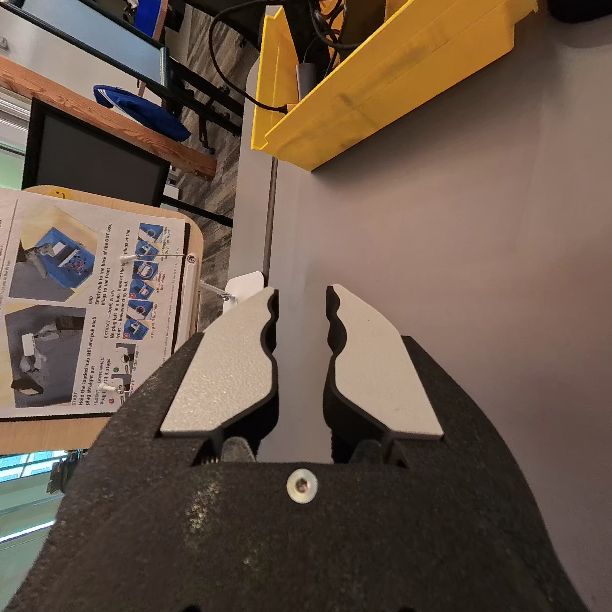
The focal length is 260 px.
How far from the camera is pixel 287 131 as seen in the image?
323 millimetres

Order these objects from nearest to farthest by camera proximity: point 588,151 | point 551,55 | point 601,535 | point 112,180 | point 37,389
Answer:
point 601,535, point 588,151, point 551,55, point 37,389, point 112,180

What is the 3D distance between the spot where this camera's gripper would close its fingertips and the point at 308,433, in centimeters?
27.6

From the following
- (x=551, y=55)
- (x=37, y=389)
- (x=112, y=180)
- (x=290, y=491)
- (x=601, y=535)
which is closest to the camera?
(x=290, y=491)

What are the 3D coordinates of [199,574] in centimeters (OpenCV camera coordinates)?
(-1.6, 4.1, 3.9)

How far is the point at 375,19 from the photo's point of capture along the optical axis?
0.321 m

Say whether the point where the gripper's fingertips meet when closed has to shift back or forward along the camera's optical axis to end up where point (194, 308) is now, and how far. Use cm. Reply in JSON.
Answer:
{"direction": "forward", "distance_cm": 24.6}

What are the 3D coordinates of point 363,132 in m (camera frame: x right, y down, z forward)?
(0.073, -0.218, 0.322)

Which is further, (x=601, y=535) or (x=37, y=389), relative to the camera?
(x=37, y=389)

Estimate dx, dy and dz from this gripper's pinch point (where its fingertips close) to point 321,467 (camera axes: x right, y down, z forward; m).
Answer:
(0.004, 0.041, -0.092)

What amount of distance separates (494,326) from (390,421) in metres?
0.198

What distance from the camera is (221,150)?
9.194 ft

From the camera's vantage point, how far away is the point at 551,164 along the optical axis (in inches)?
7.73

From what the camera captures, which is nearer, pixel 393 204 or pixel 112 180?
pixel 393 204

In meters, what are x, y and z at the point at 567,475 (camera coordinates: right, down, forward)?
(0.174, 0.113, 0.170)

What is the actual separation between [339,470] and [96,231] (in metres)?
0.446

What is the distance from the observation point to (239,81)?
2614mm

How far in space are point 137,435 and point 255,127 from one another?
1.369ft

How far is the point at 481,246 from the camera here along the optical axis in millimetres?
225

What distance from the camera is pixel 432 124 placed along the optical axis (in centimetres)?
27.3

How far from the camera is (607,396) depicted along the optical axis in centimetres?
16.2

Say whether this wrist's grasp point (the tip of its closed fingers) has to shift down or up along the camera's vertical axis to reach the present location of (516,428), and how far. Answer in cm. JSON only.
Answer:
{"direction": "down", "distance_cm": 10.1}

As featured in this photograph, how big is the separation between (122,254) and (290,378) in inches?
11.87

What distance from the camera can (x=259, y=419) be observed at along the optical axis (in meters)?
0.070

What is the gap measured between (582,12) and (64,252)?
56.4 cm

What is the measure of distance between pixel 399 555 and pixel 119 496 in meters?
0.053

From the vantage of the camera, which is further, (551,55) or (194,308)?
(194,308)
